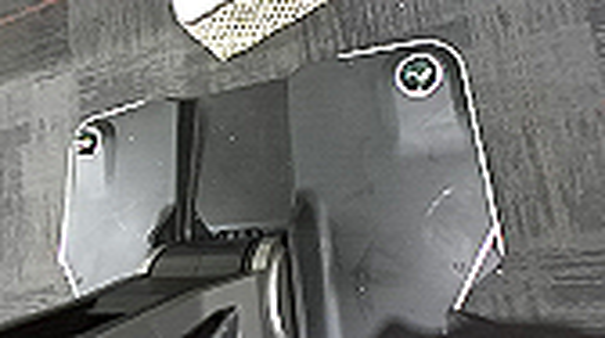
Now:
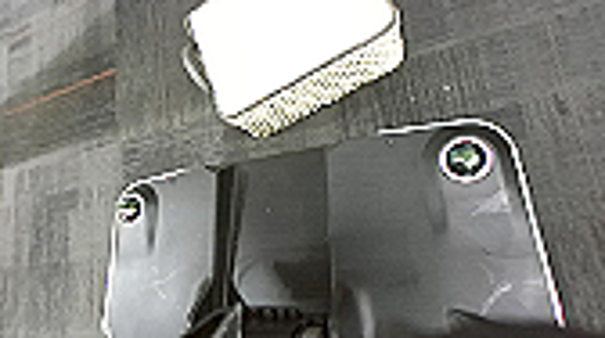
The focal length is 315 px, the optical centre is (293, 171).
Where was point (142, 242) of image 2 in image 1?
[100, 175]
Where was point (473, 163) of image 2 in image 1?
[425, 77]
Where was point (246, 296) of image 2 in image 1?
[207, 220]
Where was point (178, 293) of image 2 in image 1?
[138, 222]
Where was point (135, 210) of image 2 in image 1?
[92, 142]
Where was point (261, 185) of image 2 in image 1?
[223, 116]
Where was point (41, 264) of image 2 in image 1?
out of view
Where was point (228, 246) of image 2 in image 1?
[191, 175]
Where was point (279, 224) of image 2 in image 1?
[241, 152]
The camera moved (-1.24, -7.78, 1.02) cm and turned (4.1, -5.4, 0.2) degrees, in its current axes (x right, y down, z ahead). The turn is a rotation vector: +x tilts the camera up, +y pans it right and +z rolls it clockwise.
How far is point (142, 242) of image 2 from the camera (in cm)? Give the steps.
Match in image 1: (100, 175)
Lens distortion: small
With the camera's turn undone = (100, 175) rotated by (-4.1, 5.4, -0.2) degrees = (138, 197)
Parallax in y = 197 - 242 = -45 px
Pixels from centre = 197 - 171 = 26 px
Depth = (focal length * move down - pixels from centre * move ahead) / parallax = (315 * (-7.78) - 26 * 1.02) / (-45) = (-2450.7 - 26.52) / (-45) = -2477.22 / (-45) = 55.0 cm
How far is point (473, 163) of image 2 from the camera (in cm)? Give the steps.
Match in image 1: (425, 77)
Lens distortion: small
With the camera's turn undone = (425, 77) rotated by (-4.1, 5.4, -0.2) degrees = (458, 97)
Parallax in y = 97 - 163 = -66 px
Pixels from centre = 97 - 171 = -74 px
Depth = (focal length * move down - pixels from centre * move ahead) / parallax = (315 * (-7.78) - (-74) * 1.02) / (-66) = (-2450.7 - (-75.48)) / (-66) = -2375.22 / (-66) = 36.0 cm
